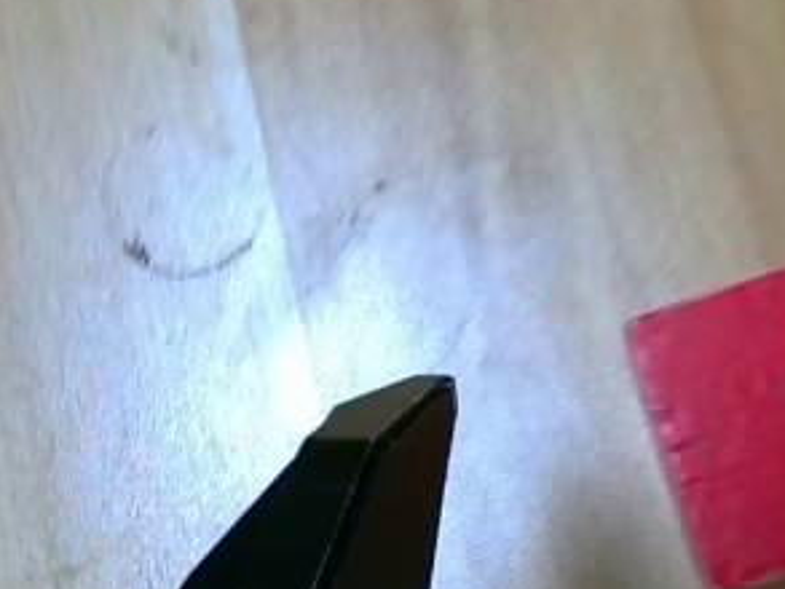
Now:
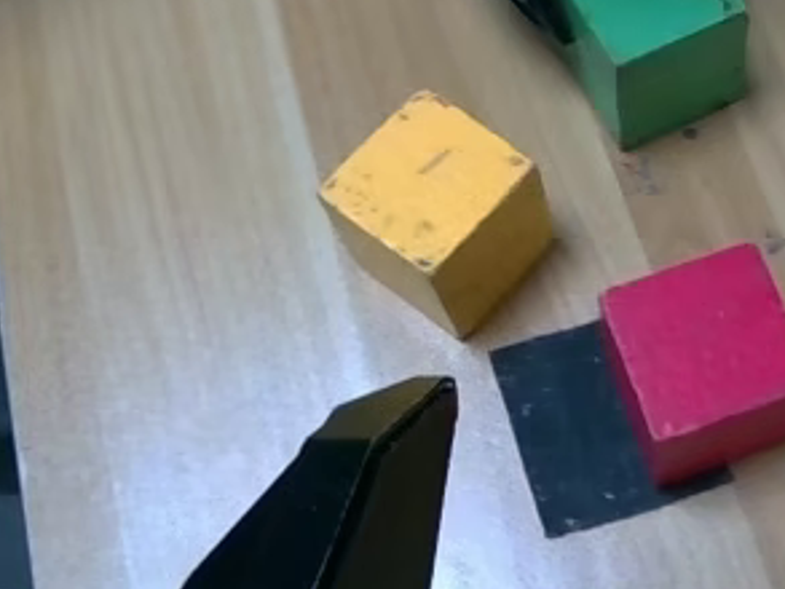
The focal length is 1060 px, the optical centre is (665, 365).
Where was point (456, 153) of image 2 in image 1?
out of view
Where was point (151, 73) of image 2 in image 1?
out of view
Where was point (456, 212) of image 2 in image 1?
out of view
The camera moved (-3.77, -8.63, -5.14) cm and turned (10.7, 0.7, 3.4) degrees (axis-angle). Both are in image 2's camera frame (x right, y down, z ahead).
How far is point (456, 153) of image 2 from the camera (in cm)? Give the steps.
Match in image 1: out of view, so can't triangulate
Depth by eye ≈ 25.5 cm
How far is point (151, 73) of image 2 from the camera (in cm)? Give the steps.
Match in image 1: out of view, so can't triangulate
Depth by eye ≈ 30.8 cm
